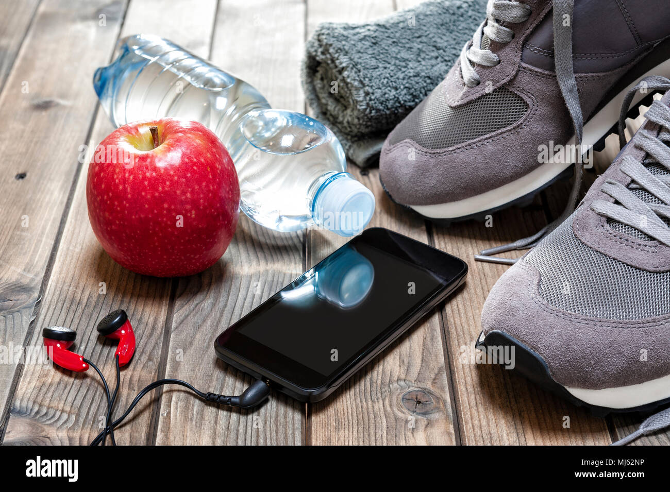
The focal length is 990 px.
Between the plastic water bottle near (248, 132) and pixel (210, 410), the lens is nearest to pixel (210, 410).
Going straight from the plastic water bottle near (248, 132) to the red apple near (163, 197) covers 9.5 centimetres.
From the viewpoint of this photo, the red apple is 46.5 centimetres away.
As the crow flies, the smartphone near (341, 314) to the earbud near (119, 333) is 10.6 centimetres.
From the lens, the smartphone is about 47.5 centimetres away.
